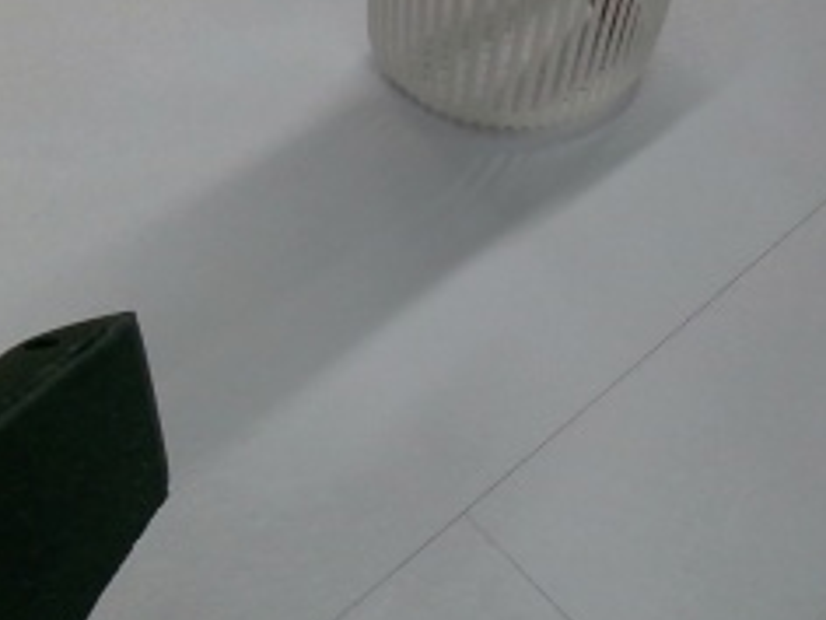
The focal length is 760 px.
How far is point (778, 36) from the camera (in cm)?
36.5
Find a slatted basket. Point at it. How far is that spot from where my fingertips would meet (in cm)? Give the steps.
Where the fingertips would meet: pixel (523, 377), depth ≈ 10.8 cm
Slatted basket: pixel (519, 47), depth ≈ 26.4 cm
Forward = object depth - fingertip depth = 26.4 - 10.8 = 15.6 cm
Right of the fingertips ≈ 0.6 cm
Down from the fingertips ≈ -12.2 cm
Straight-line distance = sqrt(forward^2 + right^2 + down^2) = sqrt(15.6^2 + 0.6^2 + (-12.2)^2) = 19.8 cm
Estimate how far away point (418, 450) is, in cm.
22.3
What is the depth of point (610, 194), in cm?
29.1
